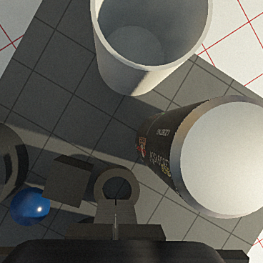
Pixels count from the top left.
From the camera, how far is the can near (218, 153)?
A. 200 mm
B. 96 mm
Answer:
B
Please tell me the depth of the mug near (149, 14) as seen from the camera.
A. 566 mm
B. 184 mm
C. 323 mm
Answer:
B
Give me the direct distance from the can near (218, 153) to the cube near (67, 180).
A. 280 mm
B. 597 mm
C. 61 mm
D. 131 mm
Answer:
D
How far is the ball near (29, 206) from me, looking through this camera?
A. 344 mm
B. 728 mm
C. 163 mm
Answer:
C
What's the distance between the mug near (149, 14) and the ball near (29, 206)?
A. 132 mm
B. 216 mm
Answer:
B
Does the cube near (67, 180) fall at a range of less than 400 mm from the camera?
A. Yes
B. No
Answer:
A
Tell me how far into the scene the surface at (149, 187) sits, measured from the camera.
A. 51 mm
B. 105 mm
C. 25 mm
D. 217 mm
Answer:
D
